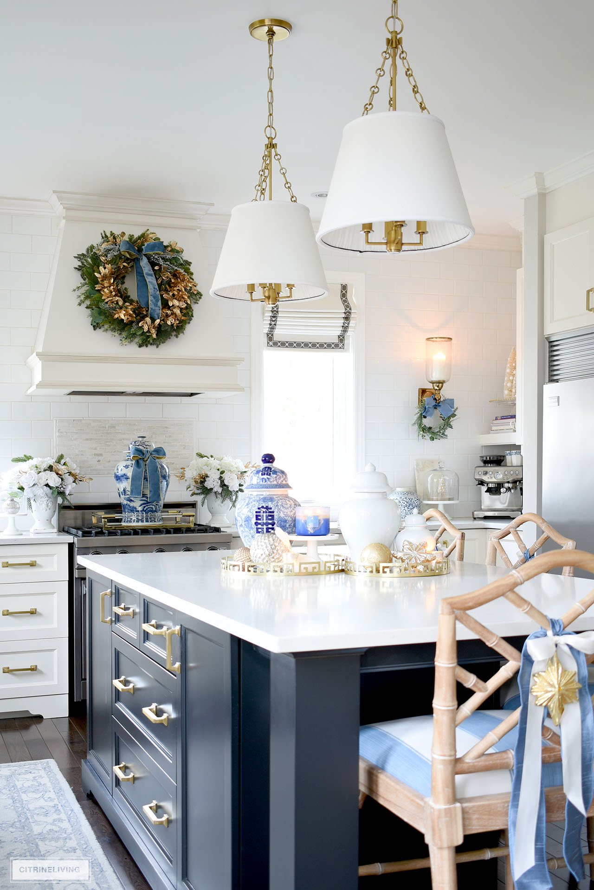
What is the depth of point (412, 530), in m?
2.77
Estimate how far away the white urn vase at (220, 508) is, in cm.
525.0
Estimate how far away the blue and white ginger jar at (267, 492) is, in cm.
279.7
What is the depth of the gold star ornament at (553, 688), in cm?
156.0
